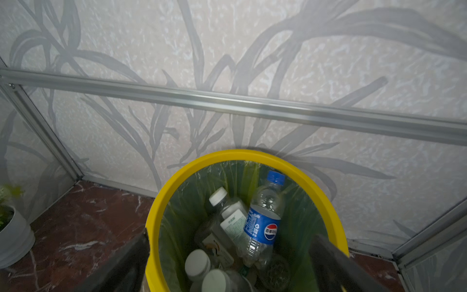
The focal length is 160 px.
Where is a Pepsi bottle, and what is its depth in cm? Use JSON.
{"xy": [266, 205], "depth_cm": 28.7}
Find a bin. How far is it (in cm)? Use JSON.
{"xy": [236, 169], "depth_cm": 35.7}
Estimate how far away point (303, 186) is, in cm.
29.1
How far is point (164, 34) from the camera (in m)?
0.327
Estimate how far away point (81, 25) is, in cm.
35.8
